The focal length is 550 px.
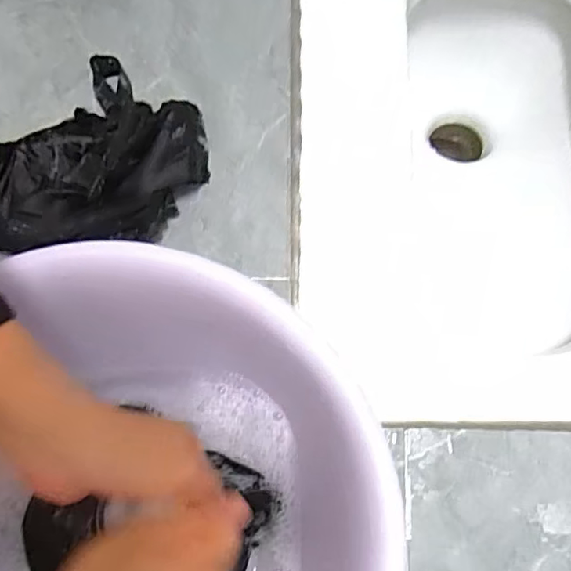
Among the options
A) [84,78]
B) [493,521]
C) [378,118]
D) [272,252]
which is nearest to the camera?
[493,521]

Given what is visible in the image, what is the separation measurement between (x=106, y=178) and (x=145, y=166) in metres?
0.034

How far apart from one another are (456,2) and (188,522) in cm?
62.5

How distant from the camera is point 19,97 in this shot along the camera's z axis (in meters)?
0.551

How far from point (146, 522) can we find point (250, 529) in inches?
6.09

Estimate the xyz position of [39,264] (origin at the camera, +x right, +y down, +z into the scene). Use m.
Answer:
(-0.160, -0.011, 0.364)

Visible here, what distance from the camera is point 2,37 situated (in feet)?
1.885

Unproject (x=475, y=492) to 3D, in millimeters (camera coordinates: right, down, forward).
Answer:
(151, 166, 415)

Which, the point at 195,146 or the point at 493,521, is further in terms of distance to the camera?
the point at 195,146

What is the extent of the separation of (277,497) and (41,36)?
0.489 metres

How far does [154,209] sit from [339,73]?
1.039 feet

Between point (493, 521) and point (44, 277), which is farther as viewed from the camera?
point (493, 521)

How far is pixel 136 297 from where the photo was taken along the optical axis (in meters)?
0.375

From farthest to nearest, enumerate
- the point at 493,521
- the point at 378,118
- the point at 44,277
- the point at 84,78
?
the point at 378,118, the point at 84,78, the point at 493,521, the point at 44,277

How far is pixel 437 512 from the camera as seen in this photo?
0.411 meters

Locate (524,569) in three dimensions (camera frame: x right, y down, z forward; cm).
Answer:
(18.4, 22.0, 39.2)

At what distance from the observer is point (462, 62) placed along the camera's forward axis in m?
0.690

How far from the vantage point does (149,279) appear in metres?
0.362

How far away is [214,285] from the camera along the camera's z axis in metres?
0.348

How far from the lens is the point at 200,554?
249 millimetres

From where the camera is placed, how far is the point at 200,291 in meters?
0.355

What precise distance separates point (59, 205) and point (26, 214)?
0.091 ft

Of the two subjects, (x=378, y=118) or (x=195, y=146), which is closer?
(x=195, y=146)
